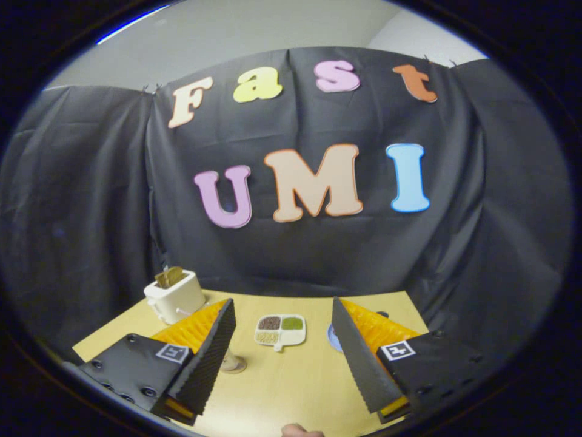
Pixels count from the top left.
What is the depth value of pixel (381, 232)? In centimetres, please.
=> 70.8 centimetres
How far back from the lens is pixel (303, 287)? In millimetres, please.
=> 837 millimetres
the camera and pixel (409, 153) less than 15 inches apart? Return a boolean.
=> false
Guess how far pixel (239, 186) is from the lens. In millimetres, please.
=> 819 millimetres
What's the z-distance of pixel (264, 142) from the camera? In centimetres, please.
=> 75.3 centimetres
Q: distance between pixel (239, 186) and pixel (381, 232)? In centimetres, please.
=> 61.4 centimetres
